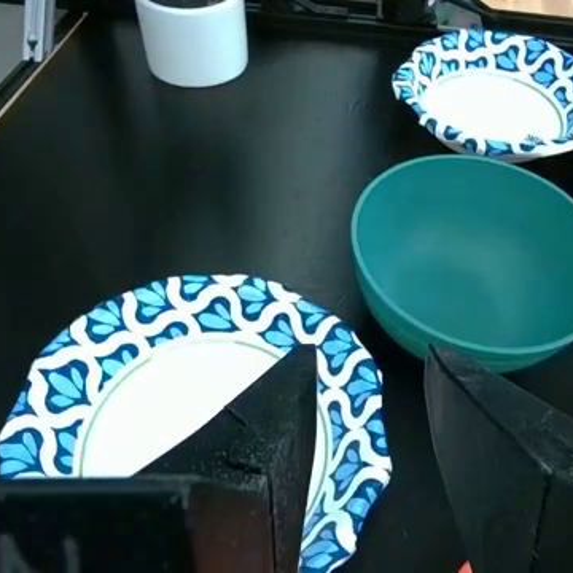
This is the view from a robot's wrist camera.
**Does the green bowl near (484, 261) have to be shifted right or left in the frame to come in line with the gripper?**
left

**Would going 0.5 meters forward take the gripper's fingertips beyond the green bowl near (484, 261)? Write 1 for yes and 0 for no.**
1

